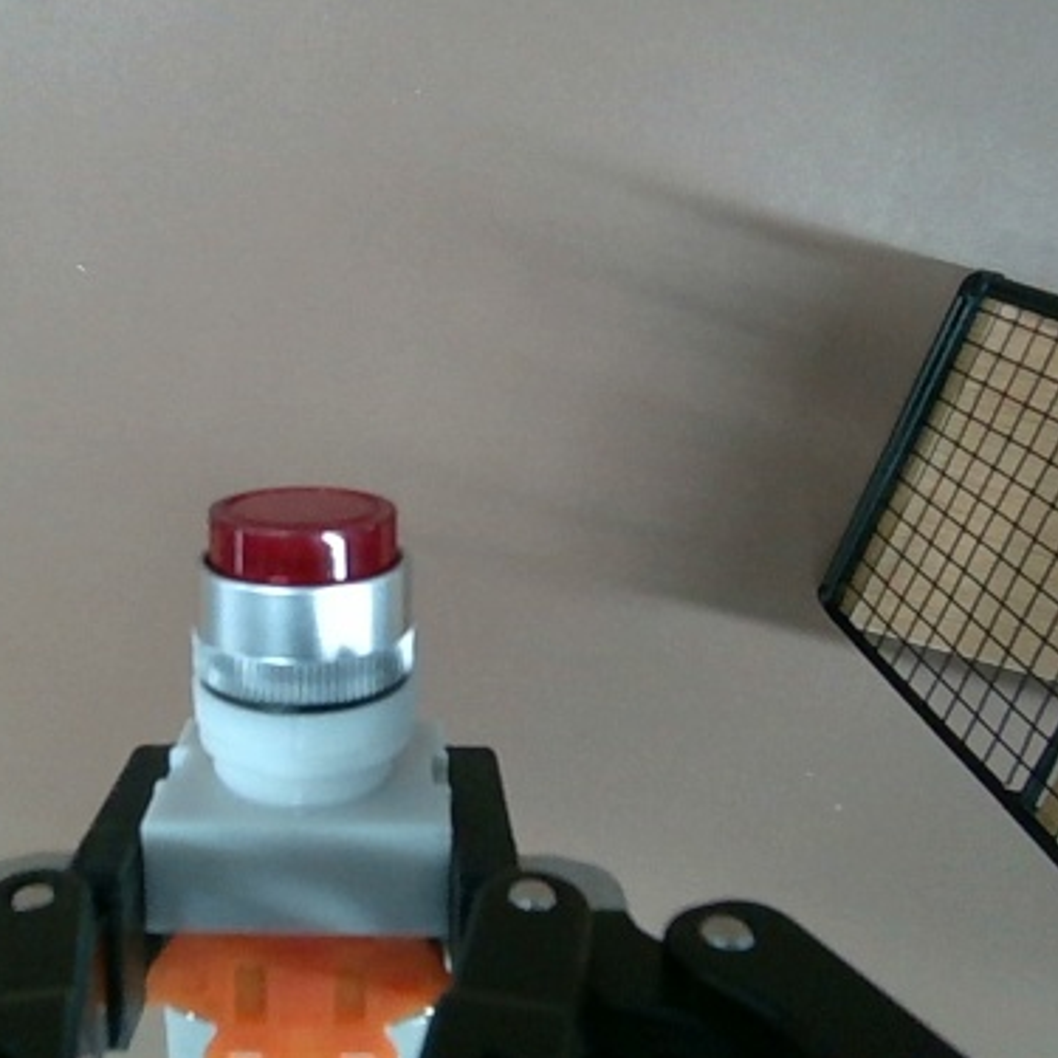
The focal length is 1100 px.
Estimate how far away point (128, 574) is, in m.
0.479
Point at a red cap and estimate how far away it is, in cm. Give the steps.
Location: (292, 534)
Edges: (210, 537), (396, 537)
Apparent span = 396 - 210 = 186 px
True span ≈ 2.2 cm
Distance from the camera = focal length · true span / apparent span = 1100 · 2.2 / 186 = 13.0 cm
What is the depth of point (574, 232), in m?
0.435
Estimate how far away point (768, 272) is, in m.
0.441
